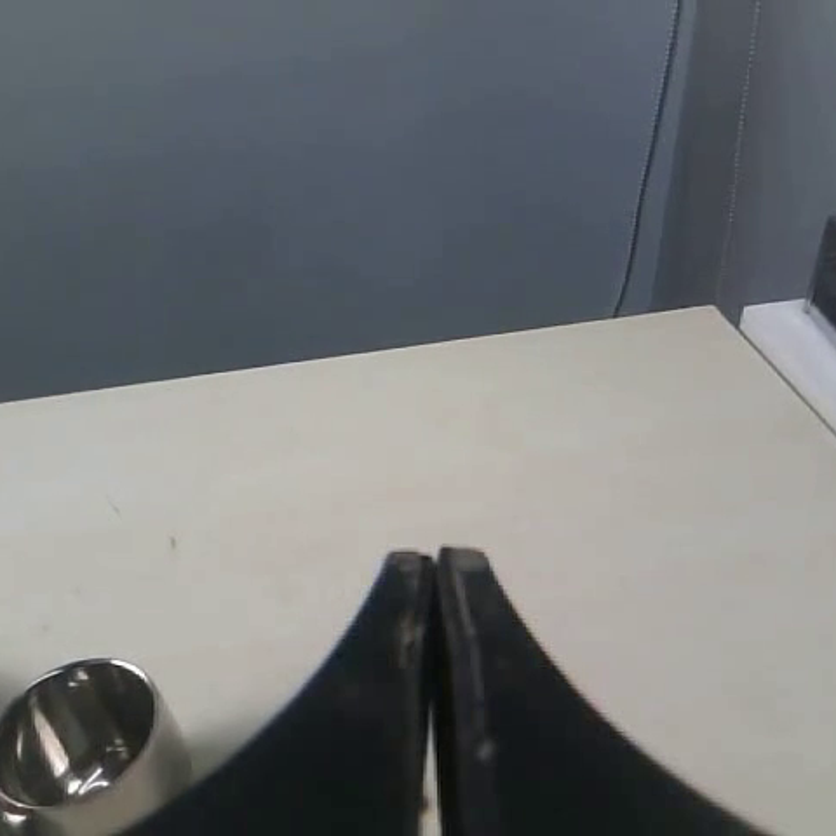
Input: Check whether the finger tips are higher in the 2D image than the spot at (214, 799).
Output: yes
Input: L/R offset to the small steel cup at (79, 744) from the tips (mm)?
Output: 156mm to the left
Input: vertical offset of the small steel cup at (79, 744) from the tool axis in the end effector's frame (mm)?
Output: 212mm down
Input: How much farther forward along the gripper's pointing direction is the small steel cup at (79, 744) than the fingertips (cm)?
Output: about 20.3cm
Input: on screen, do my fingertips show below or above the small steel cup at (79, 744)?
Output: above
